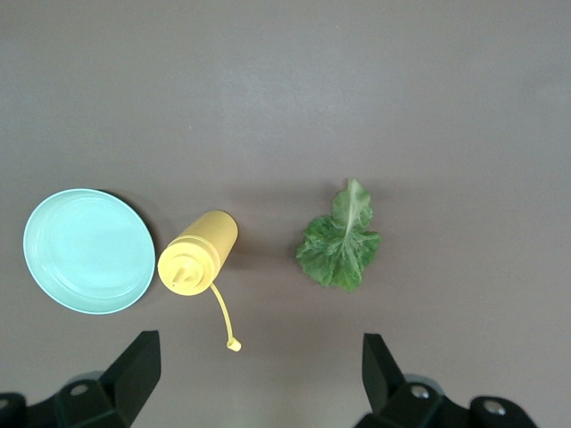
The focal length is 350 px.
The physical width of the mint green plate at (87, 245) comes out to 20.1 centimetres.
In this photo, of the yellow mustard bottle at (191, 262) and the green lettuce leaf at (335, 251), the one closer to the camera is the yellow mustard bottle.
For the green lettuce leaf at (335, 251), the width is 13.7 centimetres.
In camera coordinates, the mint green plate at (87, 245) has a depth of 53.4 centimetres.
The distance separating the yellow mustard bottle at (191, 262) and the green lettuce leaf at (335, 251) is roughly 23.4 centimetres.
